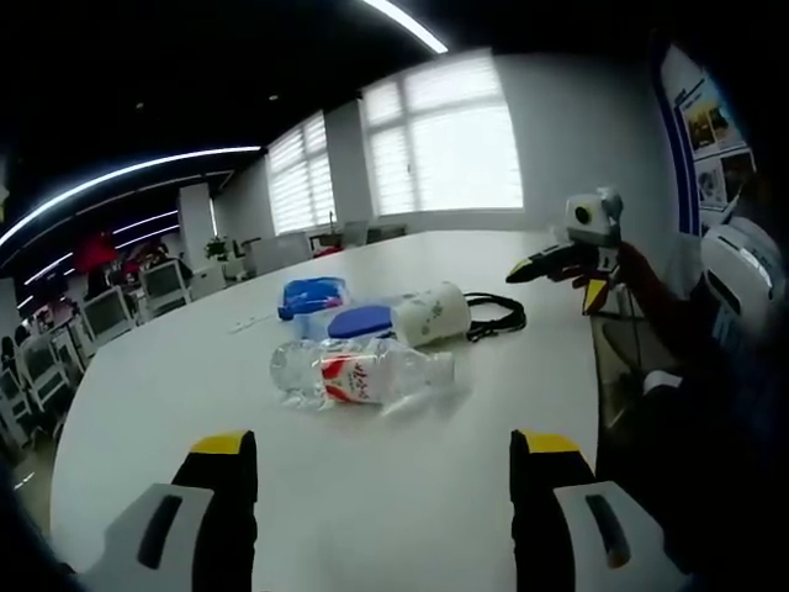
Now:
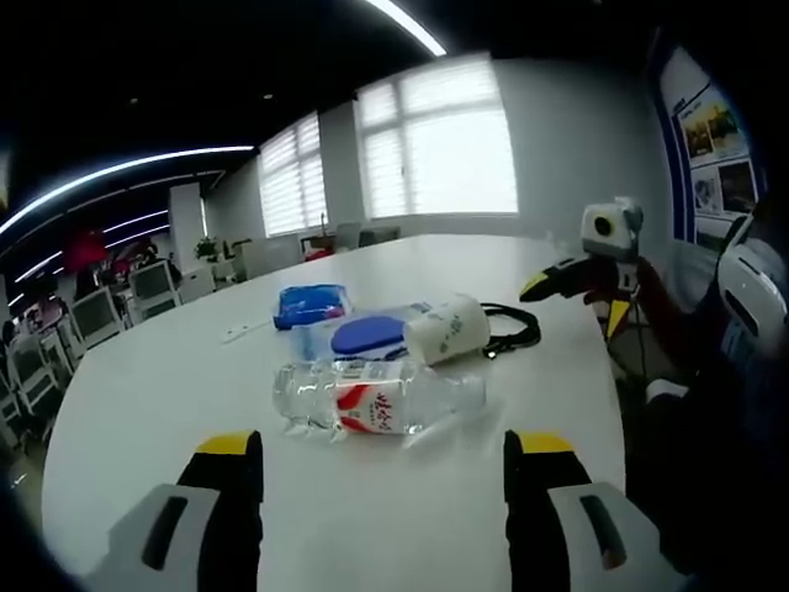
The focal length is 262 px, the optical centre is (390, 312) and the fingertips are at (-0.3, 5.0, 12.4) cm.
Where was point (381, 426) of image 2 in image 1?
[360, 394]
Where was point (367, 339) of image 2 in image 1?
[361, 325]
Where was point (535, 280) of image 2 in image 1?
[520, 264]
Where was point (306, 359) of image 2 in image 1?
[304, 343]
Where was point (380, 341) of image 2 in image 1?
[371, 326]
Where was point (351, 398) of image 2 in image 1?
[333, 368]
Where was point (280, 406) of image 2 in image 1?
[277, 379]
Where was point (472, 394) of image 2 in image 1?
[444, 368]
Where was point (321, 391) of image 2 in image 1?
[310, 368]
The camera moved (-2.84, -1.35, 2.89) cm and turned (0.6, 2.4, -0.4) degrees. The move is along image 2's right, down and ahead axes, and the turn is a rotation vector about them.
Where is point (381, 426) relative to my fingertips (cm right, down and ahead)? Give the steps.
In image 1: (360, 394)
Lens distortion: small
With the camera's turn undone = (360, 394) rotated by (-0.6, -2.4, 0.4) degrees = (348, 397)
Parallax in x = 348 - 381 = -33 px
Pixels from centre = 348 - 390 = -42 px
Depth = (focal length * move right - pixels from centre * move ahead) / parallax = (262 * (-2.84) - (-42) * 2.89) / (-33) = (-744.08 - (-121.38)) / (-33) = -622.7 / (-33) = 18.9 cm
Right of the camera ~ -0.7 cm
Down from the camera ~ 8.8 cm
From the fingertips = (right, down, depth) - fingertips = (-0.7, 8.8, 18.9) - (-0.3, 5.0, 12.4) = (-0.4, 3.8, 6.5) cm
If I closed now, would that point be between the fingertips? no
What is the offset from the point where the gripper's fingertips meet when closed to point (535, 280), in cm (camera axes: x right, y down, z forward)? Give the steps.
In image 1: (520, 264)
Lens distortion: too large to triangulate
Depth ~ 26.5 cm
Right of the camera ~ 16.6 cm
Down from the camera ~ -3.7 cm
From the fingertips = (right, down, depth) - fingertips = (16.6, -3.7, 26.5) - (-0.3, 5.0, 12.4) = (16.9, -8.7, 14.1) cm
If I closed now, would that point be between the fingertips? no
